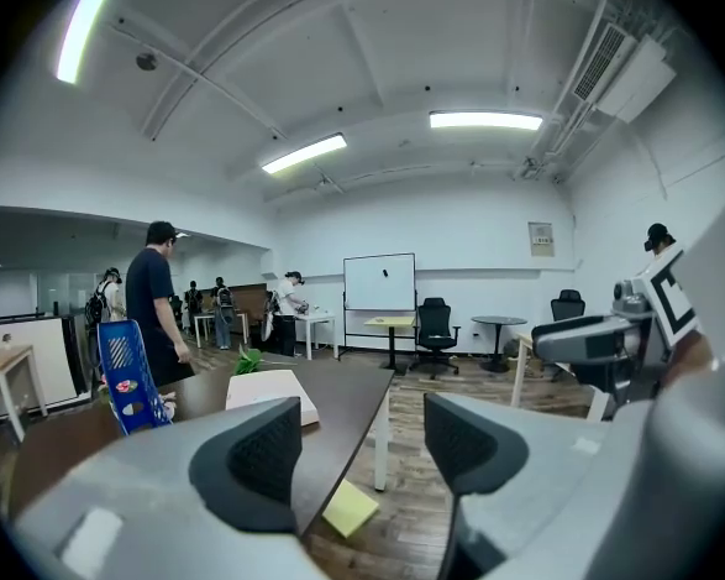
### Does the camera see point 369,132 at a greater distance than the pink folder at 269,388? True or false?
True

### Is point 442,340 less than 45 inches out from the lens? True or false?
False

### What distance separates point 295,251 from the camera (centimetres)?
364.6 centimetres

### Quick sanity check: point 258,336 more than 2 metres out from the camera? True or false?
True

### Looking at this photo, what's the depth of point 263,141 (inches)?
86.3 inches

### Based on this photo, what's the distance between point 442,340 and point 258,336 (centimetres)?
337.9 centimetres

